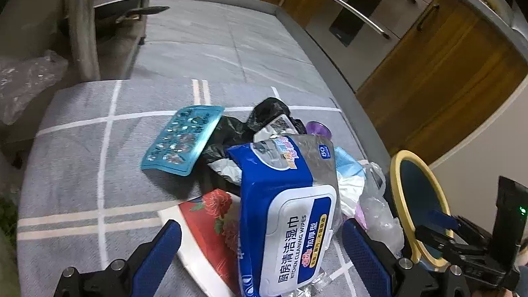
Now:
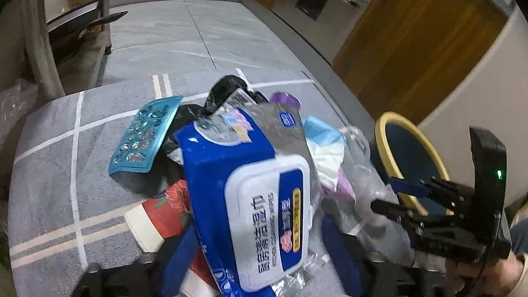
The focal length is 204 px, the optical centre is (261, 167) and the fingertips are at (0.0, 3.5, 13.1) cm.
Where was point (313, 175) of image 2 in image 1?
[337, 203]
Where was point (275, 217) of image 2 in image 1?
[303, 236]
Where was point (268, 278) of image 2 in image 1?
[283, 287]
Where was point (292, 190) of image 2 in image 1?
[320, 215]
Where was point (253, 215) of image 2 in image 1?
[287, 232]
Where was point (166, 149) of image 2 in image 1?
[207, 158]
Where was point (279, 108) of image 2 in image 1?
[319, 141]
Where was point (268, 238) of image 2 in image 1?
[293, 253]
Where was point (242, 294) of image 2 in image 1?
out of view
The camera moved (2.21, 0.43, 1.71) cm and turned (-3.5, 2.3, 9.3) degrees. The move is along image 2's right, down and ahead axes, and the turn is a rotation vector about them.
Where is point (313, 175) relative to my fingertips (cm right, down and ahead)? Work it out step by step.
Same point in image 1: (337, 203)
Lens distortion: too large to triangulate
Depth: about 14.6 cm
Right of the camera = (x - centre x) * depth / focal length = (313 - 261) * 14.6 / 204 = 3.7 cm
Down from the camera = (y - centre y) * depth / focal length = (175 - 167) * 14.6 / 204 = 0.6 cm
From the fingertips = (right, down, depth) - fingertips = (3.7, 0.6, 14.6) - (0.0, 3.5, 13.1) = (3.7, -2.9, 1.5) cm
Is that point where the fingertips would close? no
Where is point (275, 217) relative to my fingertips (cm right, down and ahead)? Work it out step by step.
Same point in image 1: (303, 236)
Lens distortion: too large to triangulate
Depth: about 12.4 cm
Right of the camera = (x - centre x) * depth / focal length = (275 - 261) * 12.4 / 204 = 0.9 cm
Down from the camera = (y - centre y) * depth / focal length = (217 - 167) * 12.4 / 204 = 3.0 cm
From the fingertips = (right, down, depth) - fingertips = (0.9, 3.0, 12.4) - (0.0, 3.5, 13.1) = (0.9, -0.5, -0.7) cm
Is that point where the fingertips would close? yes
